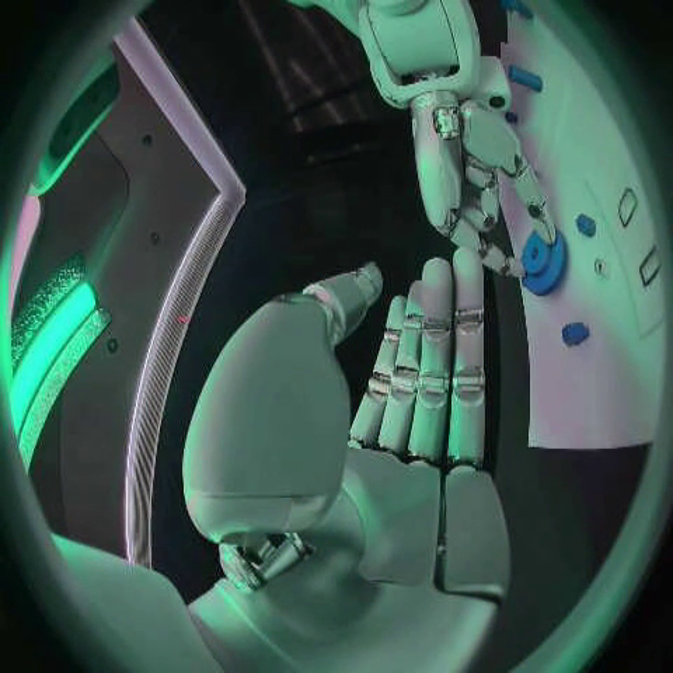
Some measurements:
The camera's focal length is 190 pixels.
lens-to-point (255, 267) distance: 103 cm
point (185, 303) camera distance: 117 cm
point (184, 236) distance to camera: 111 cm
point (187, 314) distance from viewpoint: 118 cm
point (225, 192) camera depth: 132 cm
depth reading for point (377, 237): 77 cm
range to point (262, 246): 107 cm
